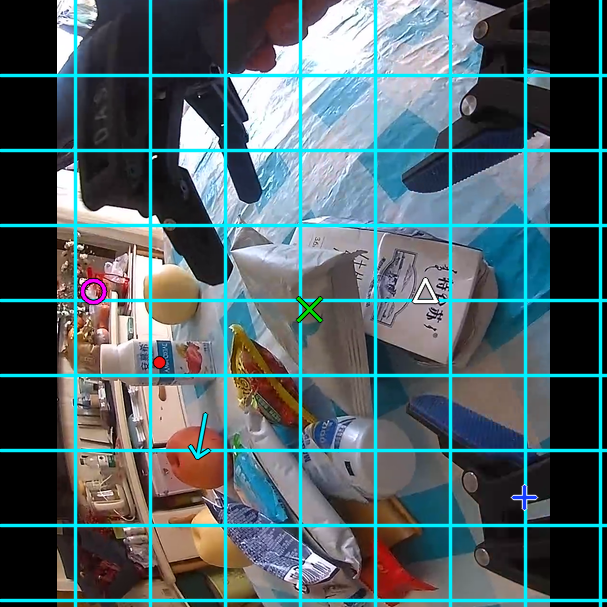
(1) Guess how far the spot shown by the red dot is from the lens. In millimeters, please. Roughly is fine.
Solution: 306
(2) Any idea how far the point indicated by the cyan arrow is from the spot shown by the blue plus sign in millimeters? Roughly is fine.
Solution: 323
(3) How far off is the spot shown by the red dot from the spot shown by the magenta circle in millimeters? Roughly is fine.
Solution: 1563
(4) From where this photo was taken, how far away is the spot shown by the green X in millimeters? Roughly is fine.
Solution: 131
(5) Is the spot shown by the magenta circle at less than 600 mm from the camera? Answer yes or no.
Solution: No.
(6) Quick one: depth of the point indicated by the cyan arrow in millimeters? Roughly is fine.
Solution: 286
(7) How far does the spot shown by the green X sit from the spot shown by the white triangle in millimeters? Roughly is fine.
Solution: 56
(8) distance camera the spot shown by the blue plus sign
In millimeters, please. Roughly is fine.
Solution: 42
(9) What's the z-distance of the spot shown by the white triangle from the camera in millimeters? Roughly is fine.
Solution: 132
